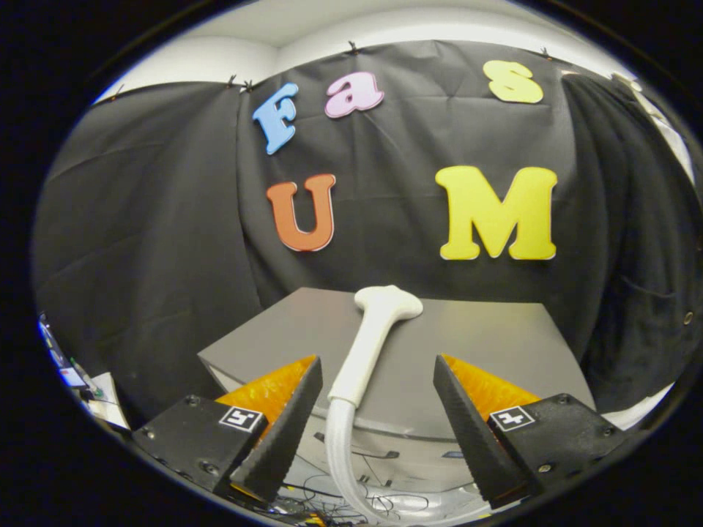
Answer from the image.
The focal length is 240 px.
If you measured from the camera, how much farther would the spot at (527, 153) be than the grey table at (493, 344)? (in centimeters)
18.2 centimeters
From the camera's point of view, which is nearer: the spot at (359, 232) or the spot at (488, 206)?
the spot at (488, 206)
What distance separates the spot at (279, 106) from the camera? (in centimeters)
80.6 centimeters
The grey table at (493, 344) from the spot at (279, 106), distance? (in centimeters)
123.4 centimeters
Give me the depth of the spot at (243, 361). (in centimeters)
29.0 centimeters
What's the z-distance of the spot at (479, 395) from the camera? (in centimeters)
8.3 centimeters
